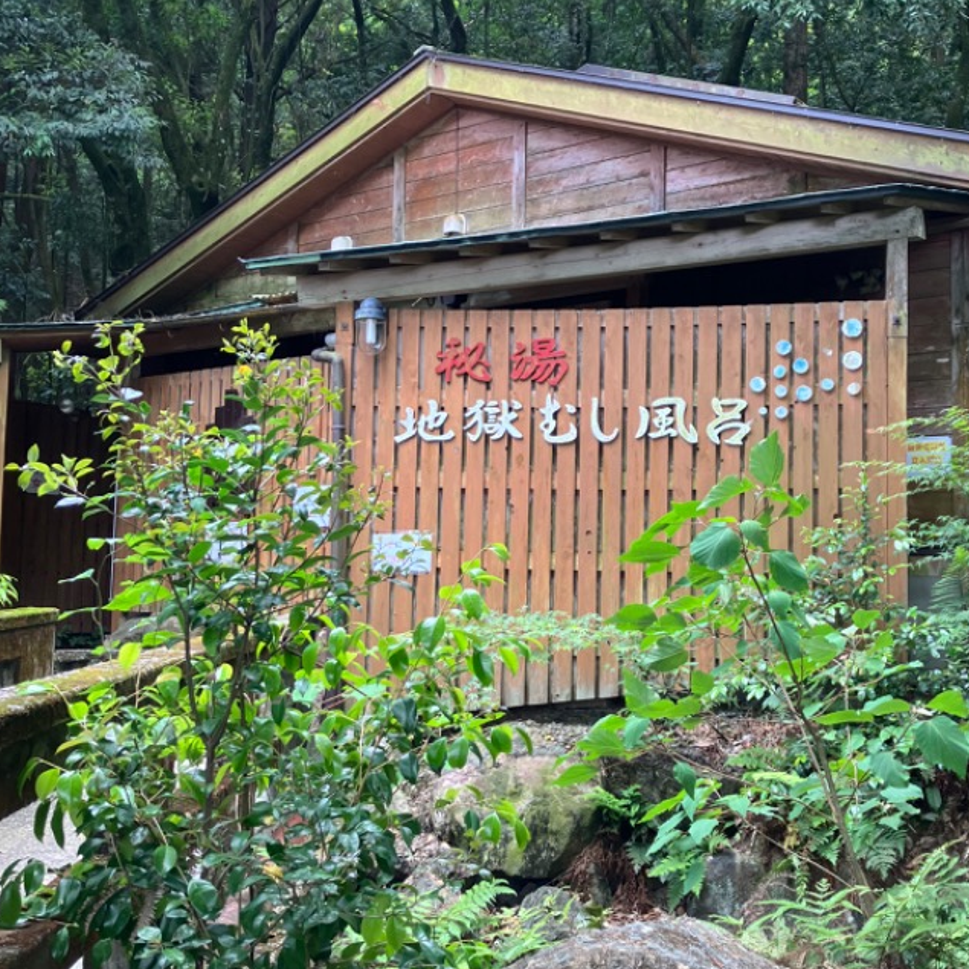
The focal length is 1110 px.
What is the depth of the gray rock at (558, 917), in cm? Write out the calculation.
Opposite edges: (516, 915), (590, 915)
True span ≈ 27.6 cm
Span in the image = 590 − 516 = 74 px
Depth = focal length × true span / span in the image = 1110 × 27.6 / 74 = 414.0 cm
